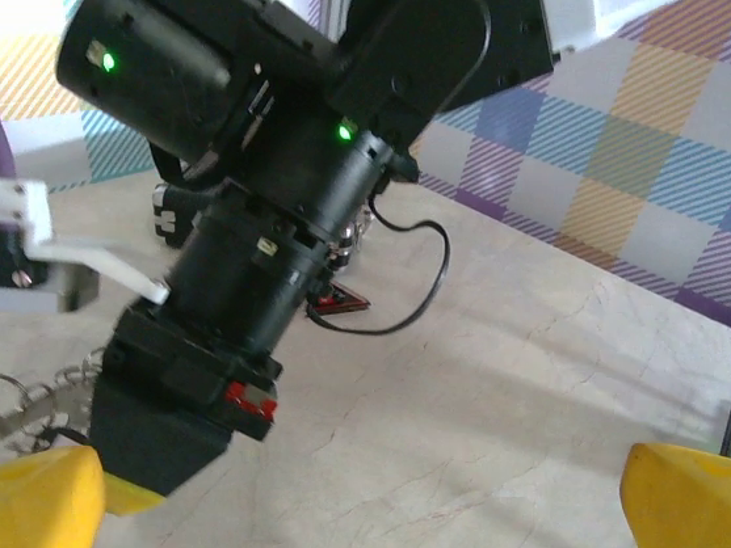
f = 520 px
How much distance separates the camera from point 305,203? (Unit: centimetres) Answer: 20.2 cm
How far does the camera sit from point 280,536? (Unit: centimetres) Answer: 31.0 cm
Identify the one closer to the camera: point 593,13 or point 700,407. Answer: point 593,13
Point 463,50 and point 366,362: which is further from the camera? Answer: point 366,362
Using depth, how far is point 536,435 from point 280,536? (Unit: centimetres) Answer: 21.6 cm
